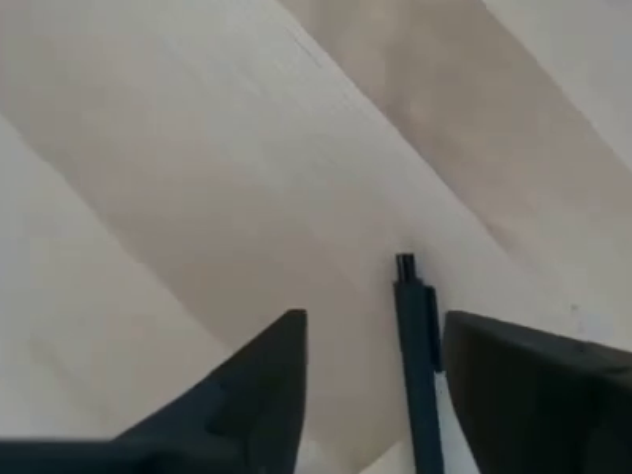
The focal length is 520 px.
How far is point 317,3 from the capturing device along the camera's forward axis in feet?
0.556

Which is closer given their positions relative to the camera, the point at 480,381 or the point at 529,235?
the point at 480,381

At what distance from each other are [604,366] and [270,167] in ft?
0.433

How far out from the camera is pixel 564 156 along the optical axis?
0.551 ft

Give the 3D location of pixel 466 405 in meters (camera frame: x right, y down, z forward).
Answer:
(0.027, 0.030, 0.090)

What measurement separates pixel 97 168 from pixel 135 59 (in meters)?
0.039

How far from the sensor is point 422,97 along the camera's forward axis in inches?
6.68

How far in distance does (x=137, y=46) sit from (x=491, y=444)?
16.2 cm

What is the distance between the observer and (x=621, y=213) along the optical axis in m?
0.168

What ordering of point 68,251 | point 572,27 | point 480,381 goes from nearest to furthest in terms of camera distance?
point 480,381 < point 572,27 < point 68,251

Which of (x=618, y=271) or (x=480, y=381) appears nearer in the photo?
(x=480, y=381)

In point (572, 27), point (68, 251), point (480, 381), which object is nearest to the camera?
point (480, 381)

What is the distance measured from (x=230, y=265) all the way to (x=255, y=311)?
0.060 ft

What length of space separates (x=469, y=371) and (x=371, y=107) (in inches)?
4.21

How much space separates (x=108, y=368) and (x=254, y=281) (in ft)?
0.206

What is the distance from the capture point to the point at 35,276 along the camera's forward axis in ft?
0.609

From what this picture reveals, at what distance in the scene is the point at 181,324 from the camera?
0.183 metres

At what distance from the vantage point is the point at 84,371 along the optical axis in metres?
0.188

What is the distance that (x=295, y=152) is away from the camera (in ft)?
0.573

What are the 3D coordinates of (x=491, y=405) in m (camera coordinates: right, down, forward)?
(0.028, 0.027, 0.081)

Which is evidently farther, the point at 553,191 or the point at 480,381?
the point at 553,191

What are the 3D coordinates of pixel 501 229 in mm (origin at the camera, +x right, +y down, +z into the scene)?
(63, -3, 172)

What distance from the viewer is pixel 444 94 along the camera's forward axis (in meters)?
0.169
